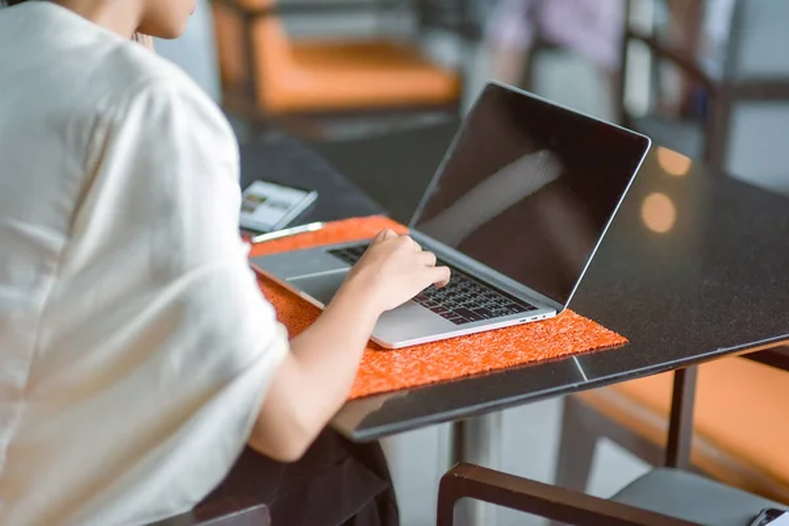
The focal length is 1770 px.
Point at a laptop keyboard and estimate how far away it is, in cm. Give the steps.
Pixel: (455, 295)
Edge pixels: (329, 253), (534, 308)
Span in pixels = sqrt((534 - 329)^2 + (308 - 253)^2) = 212 px
Actual span ≈ 21.5 cm
Distance = focal length * actual span / span in pixels = 1770 * 21.5 / 212 = 179.5 cm
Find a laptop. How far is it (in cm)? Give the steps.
Pixel: (496, 221)
Edge pixels: (314, 304), (638, 134)
Span in pixels = sqrt((638 - 314)^2 + (304 - 134)^2) = 366 px
Actual span ≈ 38.2 cm
Distance = focal length * actual span / span in pixels = 1770 * 38.2 / 366 = 184.7 cm
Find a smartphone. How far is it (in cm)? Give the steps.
Pixel: (272, 205)
Edge pixels: (241, 213), (317, 193)
Span in pixels = sqrt((317 - 241)^2 + (213 - 193)^2) = 79 px
Actual span ≈ 9.2 cm
Distance = focal length * actual span / span in pixels = 1770 * 9.2 / 79 = 206.1 cm
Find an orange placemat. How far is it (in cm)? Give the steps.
Pixel: (437, 353)
Edge pixels: (261, 287), (626, 342)
Span in pixels = sqrt((626 - 261)^2 + (342 - 287)^2) = 369 px
Actual span ≈ 35.4 cm
Distance = focal length * actual span / span in pixels = 1770 * 35.4 / 369 = 169.8 cm
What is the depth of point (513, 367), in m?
1.660
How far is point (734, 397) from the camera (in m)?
2.065
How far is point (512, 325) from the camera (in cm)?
174.6
